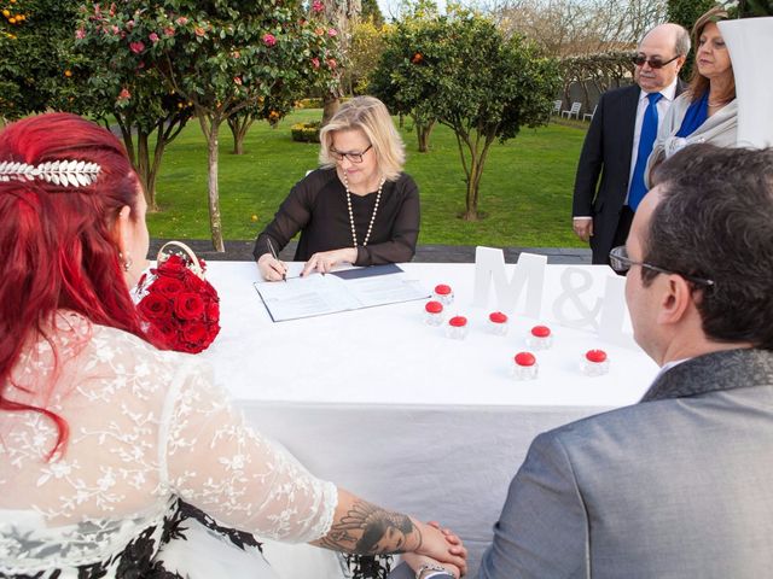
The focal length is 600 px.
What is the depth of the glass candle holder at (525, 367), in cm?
181.4
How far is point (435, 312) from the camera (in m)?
2.16
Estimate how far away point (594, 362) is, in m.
1.85
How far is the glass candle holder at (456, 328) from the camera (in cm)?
206.1
